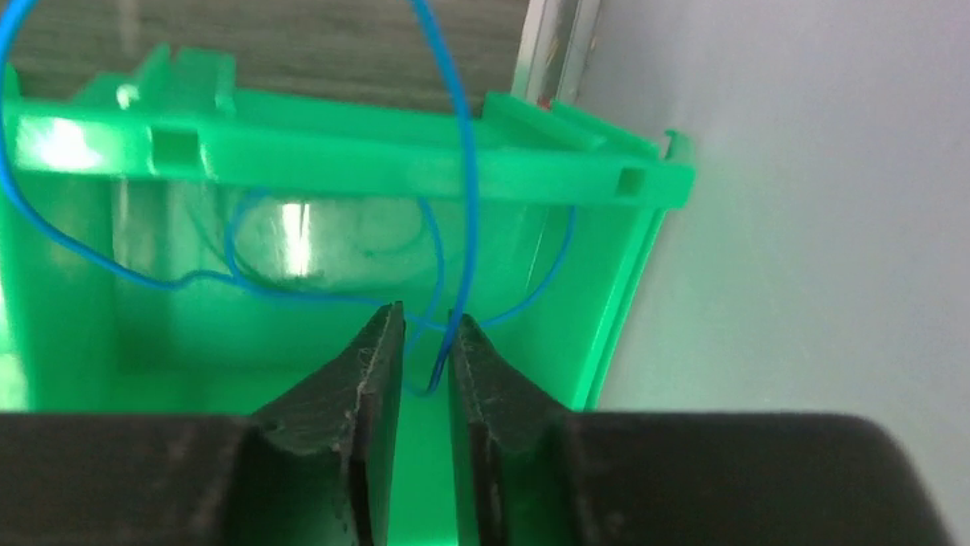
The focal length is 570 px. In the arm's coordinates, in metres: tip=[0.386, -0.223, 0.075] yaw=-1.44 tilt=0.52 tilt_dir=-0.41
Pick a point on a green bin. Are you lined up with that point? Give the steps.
Green bin: at (11, 329)
Spot straight below the gripper: (377, 234)
Offset right in the image: about -0.080 m
Offset up in the image: about 0.025 m, after correcting for the viewing angle (in raw pixels, the point is below the landing spot)
Image right, in the arm's axes = (cos(yaw), sin(yaw)) = (cos(-1.44), sin(-1.44)) = (0.130, -0.991)
Image up, in the arm's axes = (-sin(yaw), cos(yaw)) = (0.991, 0.130)
Move = offset right * image right + offset up * image up = -0.080 * (0.130, -0.991) + 0.025 * (0.991, 0.130) = (0.014, 0.083) m
New position = tip + move = (0.386, -0.223) + (0.014, 0.083) = (0.400, -0.140) m
Distance to move = sqrt(0.014^2 + 0.083^2) = 0.084 m
Lined up (within 0.02 m)? 0.084 >= 0.02, so no
